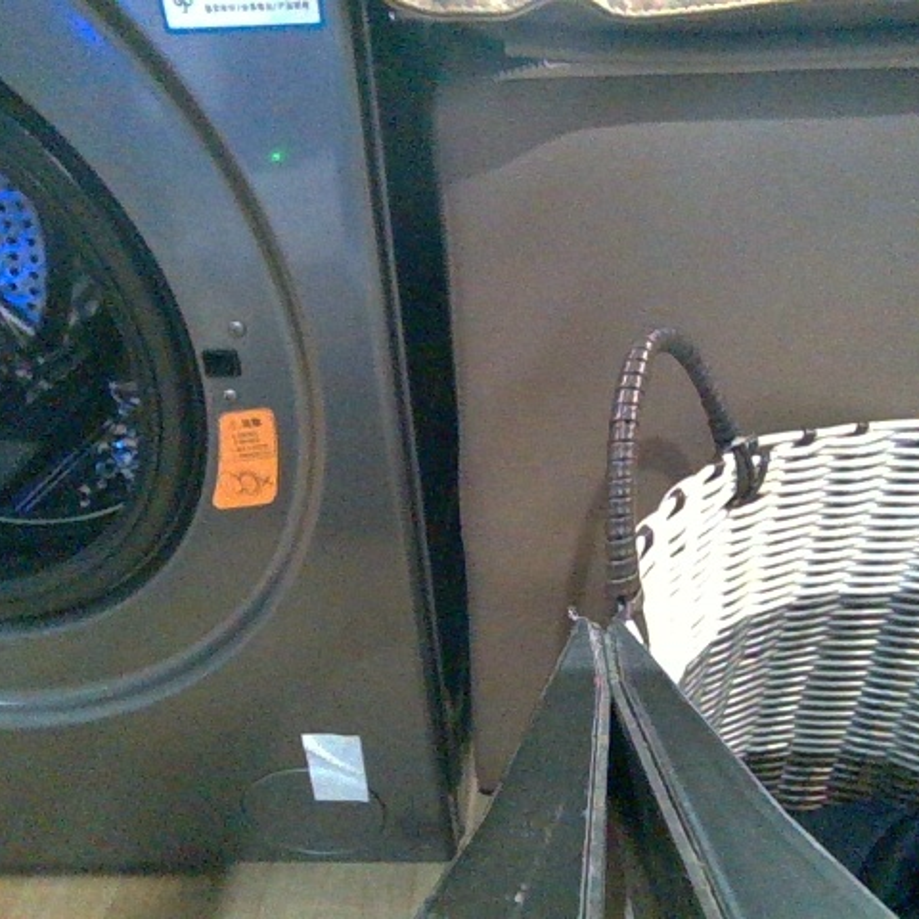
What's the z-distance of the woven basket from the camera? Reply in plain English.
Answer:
0.45 meters, roughly.
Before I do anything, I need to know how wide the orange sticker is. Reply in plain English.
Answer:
Maybe 0.03 meters.
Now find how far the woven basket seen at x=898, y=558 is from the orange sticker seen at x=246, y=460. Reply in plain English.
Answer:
~0.38 meters
